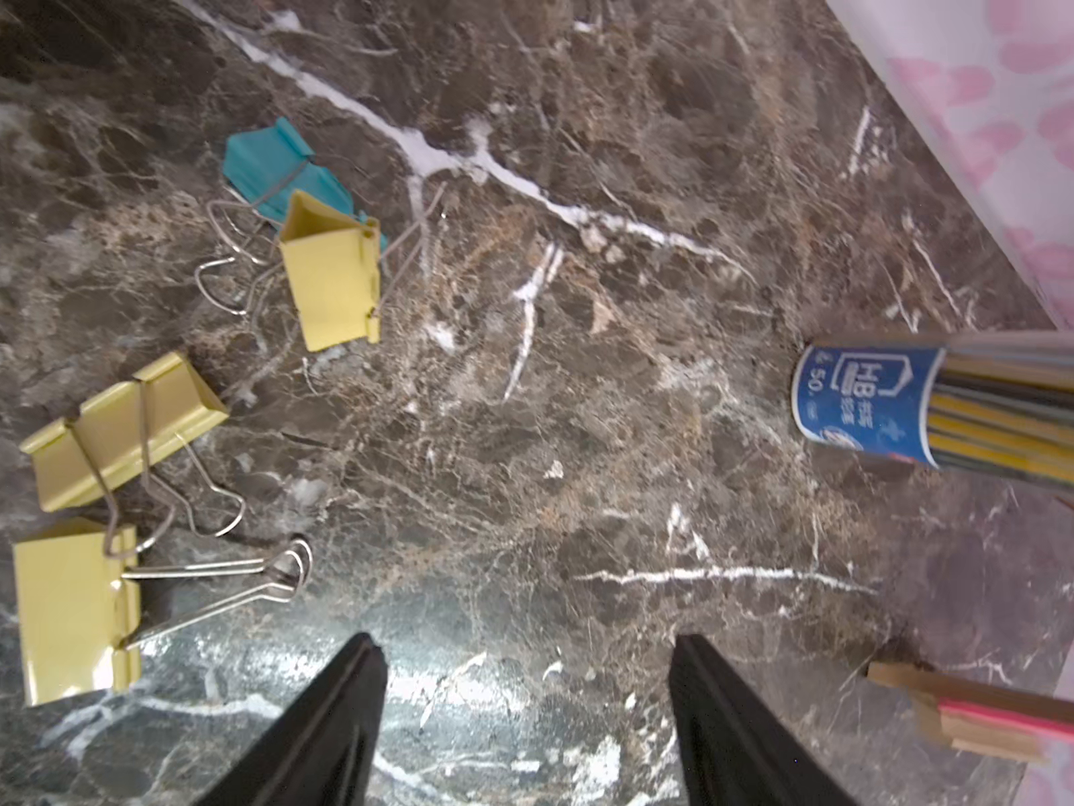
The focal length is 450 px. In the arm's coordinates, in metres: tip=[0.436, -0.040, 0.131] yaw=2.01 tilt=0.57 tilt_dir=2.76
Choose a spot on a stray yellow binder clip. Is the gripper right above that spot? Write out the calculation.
Stray yellow binder clip: pixel (83, 636)
Going straight down, the gripper lands at: (417, 502)
Gap right in the picture ≈ -0.109 m
Gap up in the picture ≈ -0.023 m
Picture right, in the arm's axes = (cos(yaw), sin(yaw)) = (cos(2.01), sin(2.01)) = (-0.425, 0.905)
Picture up, in the arm's axes = (-sin(yaw), cos(yaw)) = (-0.905, -0.425)
Move = gap right · picture right + gap up · picture up = -0.109 · (-0.425, 0.905) + (-0.023) · (-0.905, -0.425) = (0.067, -0.089) m
Target = tip + move = (0.436, -0.040) + (0.067, -0.089) = (0.503, -0.129) m
Length of the move = √(0.067² + (-0.089)²) = 0.111 m
Lined up (within 0.02 m)? 0.111 ≥ 0.02, so no
